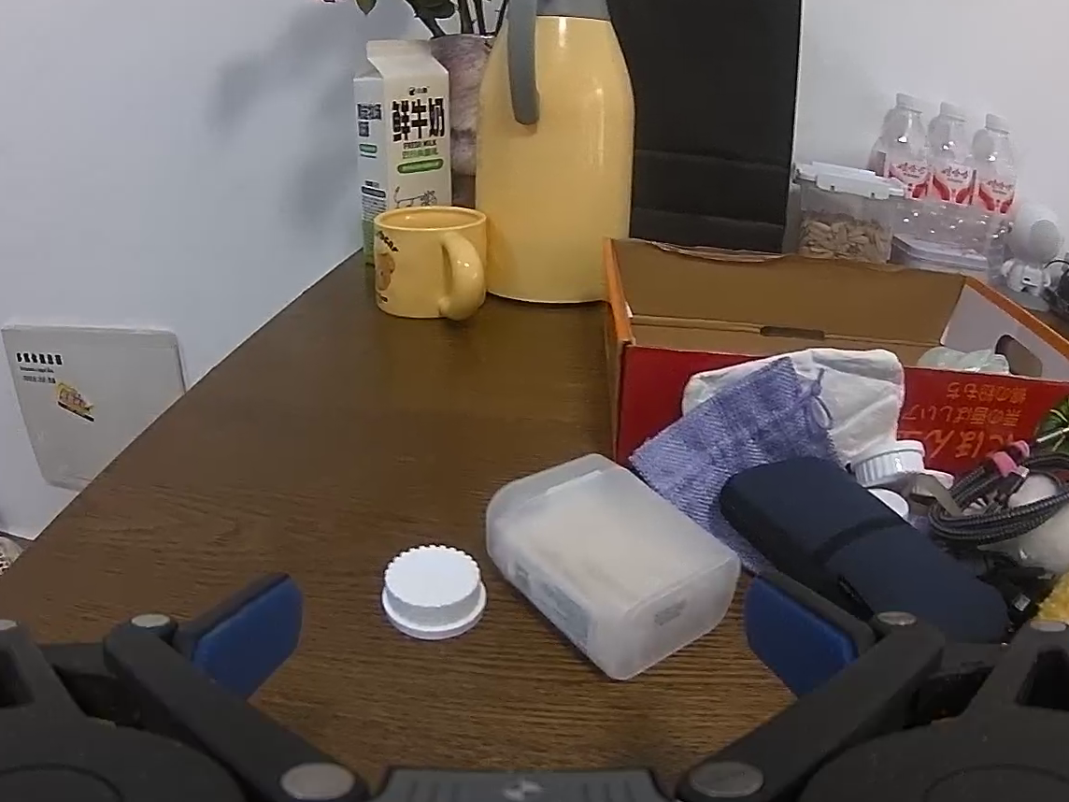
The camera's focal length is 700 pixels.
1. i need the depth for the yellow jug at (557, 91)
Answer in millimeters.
roughly 520 millimeters
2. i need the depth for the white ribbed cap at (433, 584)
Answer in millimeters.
roughly 261 millimeters
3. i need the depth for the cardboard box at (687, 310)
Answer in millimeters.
roughly 552 millimeters
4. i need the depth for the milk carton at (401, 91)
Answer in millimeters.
roughly 601 millimeters
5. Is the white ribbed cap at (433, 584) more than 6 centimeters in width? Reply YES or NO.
NO
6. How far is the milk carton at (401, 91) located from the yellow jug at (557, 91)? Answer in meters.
roughly 0.168 meters
